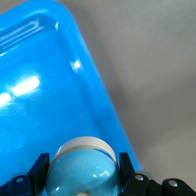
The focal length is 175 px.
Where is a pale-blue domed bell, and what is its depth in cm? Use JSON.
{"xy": [83, 174], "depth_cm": 11.4}
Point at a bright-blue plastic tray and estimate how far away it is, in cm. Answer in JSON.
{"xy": [4, 96], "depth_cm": 21.7}
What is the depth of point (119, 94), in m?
0.21
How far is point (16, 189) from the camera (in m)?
0.10
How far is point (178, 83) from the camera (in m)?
0.20
